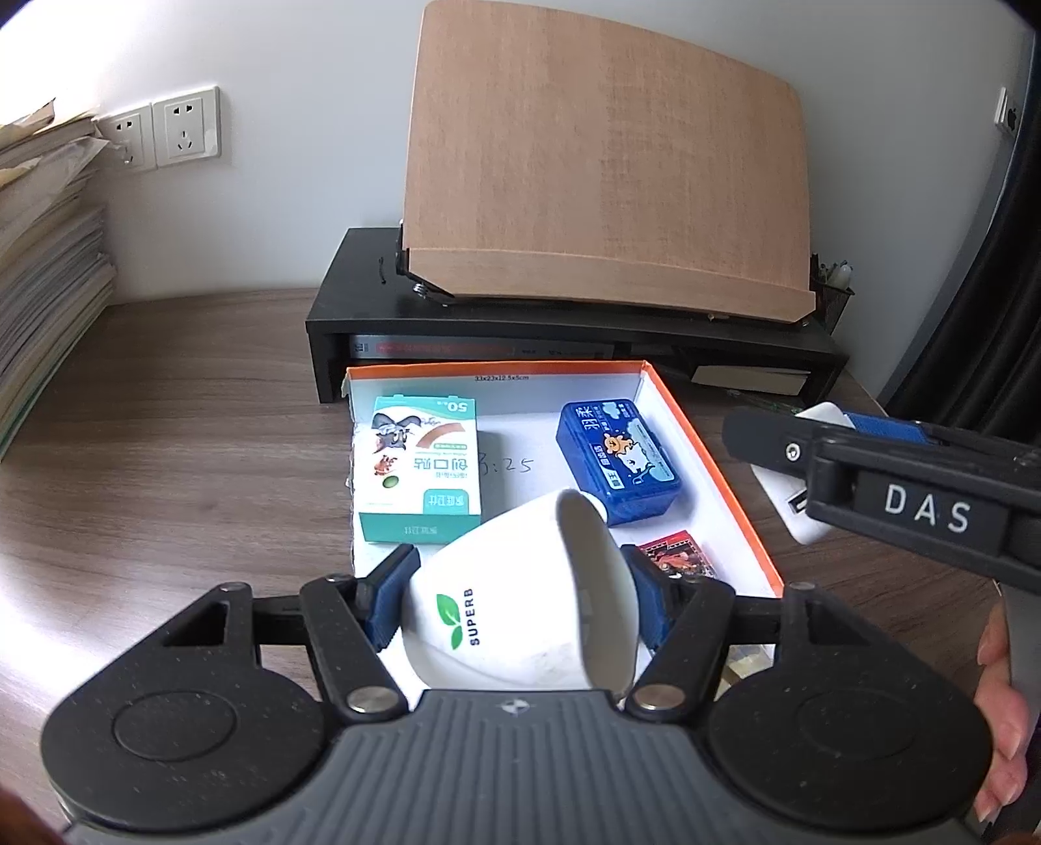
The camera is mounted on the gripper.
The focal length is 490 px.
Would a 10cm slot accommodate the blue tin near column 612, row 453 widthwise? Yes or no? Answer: yes
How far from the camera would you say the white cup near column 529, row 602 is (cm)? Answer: 9.8cm, roughly.
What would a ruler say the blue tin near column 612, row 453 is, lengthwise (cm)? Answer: It's 9.2cm long.
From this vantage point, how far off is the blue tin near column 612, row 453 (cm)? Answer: About 31.3cm.
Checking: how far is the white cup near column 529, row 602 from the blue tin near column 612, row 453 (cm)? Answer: Close to 22.5cm.
